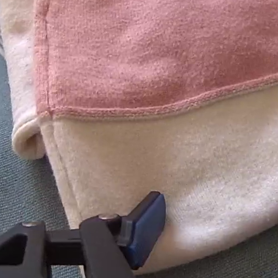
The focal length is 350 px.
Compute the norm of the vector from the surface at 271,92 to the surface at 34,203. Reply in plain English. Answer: My estimate is 5 inches.
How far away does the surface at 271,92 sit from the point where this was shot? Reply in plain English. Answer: It's roughly 7 inches from the lens.
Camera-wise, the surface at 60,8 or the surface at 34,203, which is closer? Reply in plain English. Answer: The surface at 34,203, by the look of it.
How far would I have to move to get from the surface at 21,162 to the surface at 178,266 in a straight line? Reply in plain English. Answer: It's about 4 inches.
